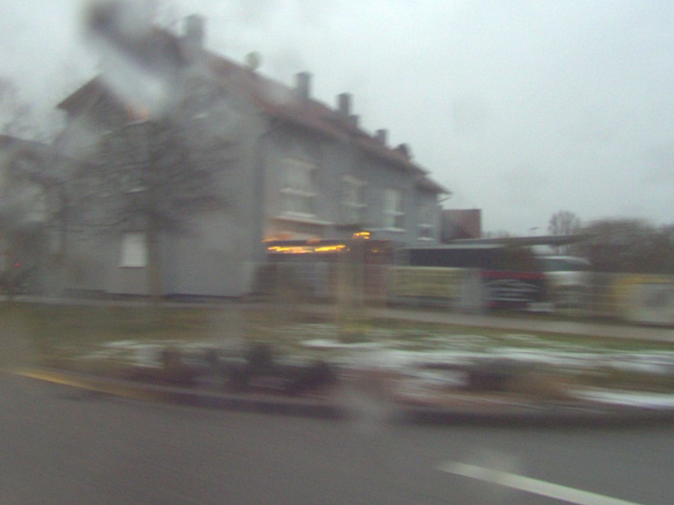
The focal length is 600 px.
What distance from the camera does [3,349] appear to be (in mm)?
9964

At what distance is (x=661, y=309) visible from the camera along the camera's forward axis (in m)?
13.6

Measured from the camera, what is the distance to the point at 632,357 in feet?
27.2

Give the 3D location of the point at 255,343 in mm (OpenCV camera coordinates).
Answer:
(-1386, 1500, 10150)

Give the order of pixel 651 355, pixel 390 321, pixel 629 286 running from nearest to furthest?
pixel 651 355
pixel 390 321
pixel 629 286

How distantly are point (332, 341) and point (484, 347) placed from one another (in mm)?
2313

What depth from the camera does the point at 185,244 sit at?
2300 cm

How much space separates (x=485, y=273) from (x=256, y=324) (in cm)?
650

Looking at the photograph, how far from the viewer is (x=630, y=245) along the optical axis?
1476 centimetres

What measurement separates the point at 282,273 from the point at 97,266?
409 inches

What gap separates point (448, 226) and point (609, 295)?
4220cm

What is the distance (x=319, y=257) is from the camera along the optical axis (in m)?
20.1

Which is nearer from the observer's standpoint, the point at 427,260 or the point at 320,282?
the point at 427,260

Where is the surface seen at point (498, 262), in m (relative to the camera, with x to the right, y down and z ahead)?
(4.10, 0.24, 16.10)

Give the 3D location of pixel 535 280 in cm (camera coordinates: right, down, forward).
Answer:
(485, 67, 1556)

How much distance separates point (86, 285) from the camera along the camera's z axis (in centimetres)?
2581

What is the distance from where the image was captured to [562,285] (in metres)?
15.2

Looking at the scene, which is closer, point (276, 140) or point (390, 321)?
point (390, 321)

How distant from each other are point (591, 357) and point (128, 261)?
19353 millimetres

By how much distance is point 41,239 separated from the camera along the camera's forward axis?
114 feet

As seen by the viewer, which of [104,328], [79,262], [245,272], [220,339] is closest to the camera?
[220,339]

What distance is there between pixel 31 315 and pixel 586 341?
13178 millimetres

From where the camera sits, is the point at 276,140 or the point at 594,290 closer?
the point at 594,290
